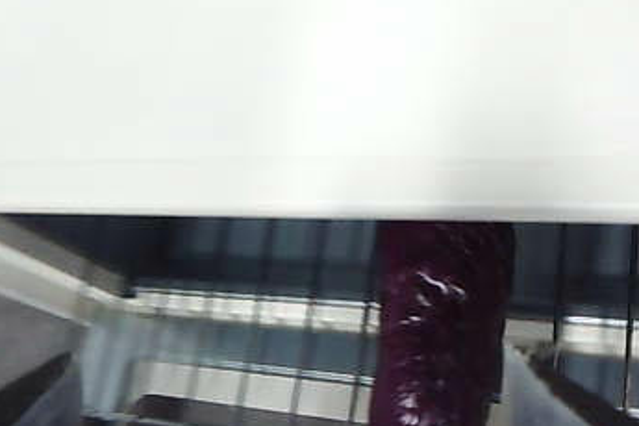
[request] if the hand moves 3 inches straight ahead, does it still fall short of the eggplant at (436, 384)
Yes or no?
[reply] Yes.
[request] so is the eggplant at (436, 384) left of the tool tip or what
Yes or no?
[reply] No.
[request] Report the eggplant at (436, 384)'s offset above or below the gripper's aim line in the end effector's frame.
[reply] 2.7 inches down.
